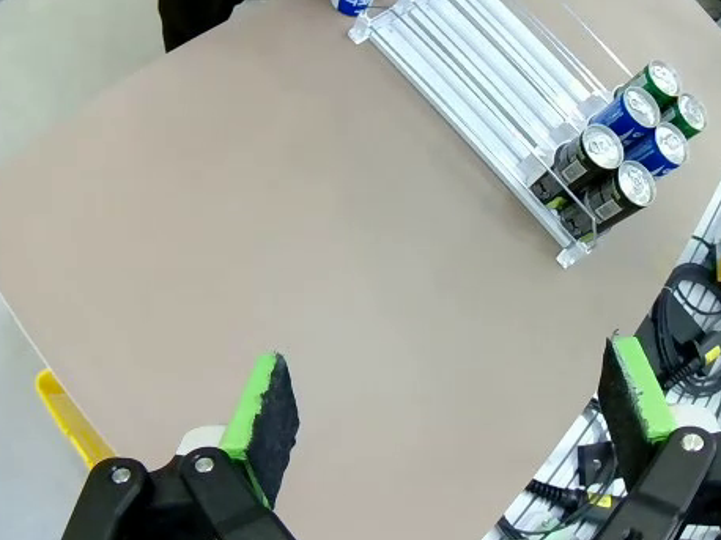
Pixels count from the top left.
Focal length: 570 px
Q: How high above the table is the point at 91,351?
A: 0 cm
